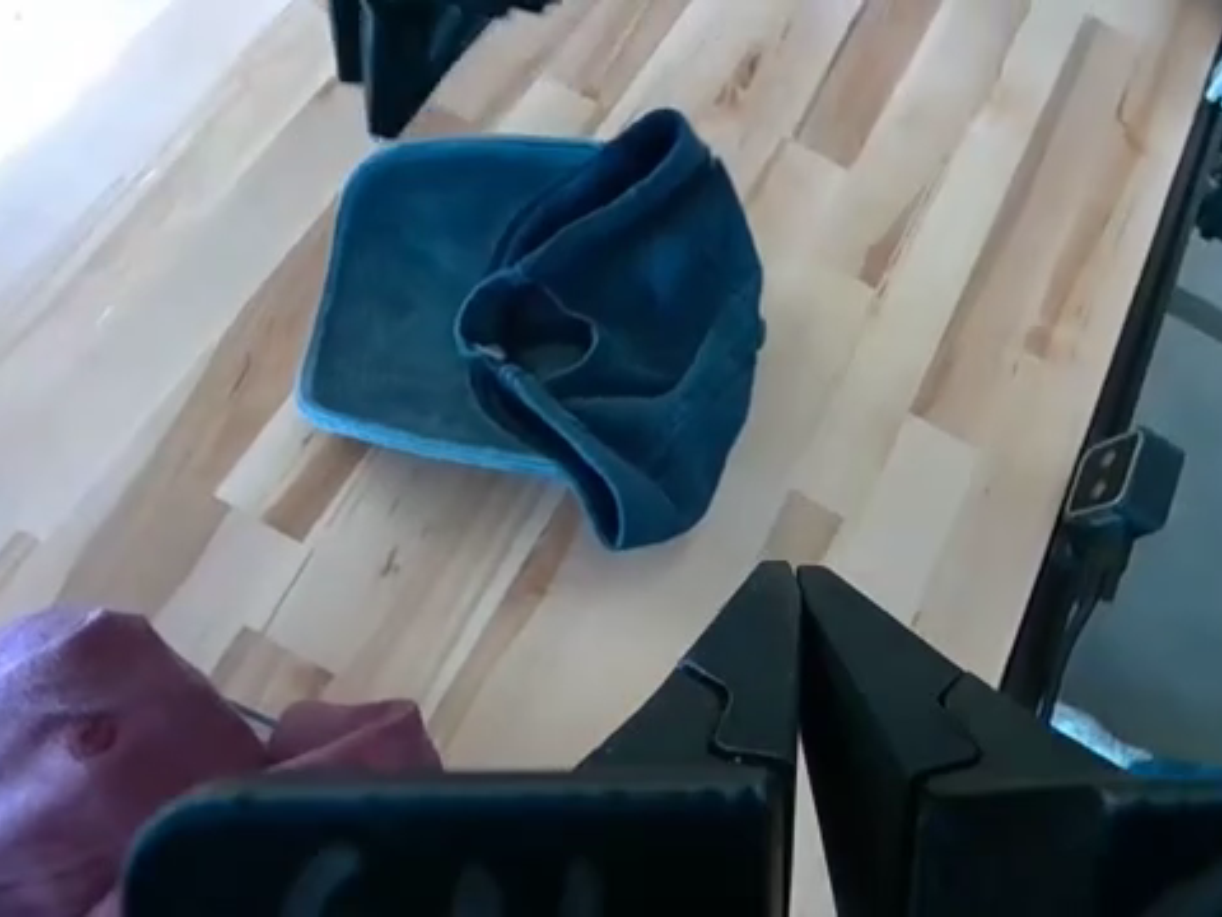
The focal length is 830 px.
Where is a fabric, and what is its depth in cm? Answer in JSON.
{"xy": [540, 329], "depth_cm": 39.9}
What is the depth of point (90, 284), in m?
0.38
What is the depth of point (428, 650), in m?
0.36
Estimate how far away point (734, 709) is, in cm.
6.7
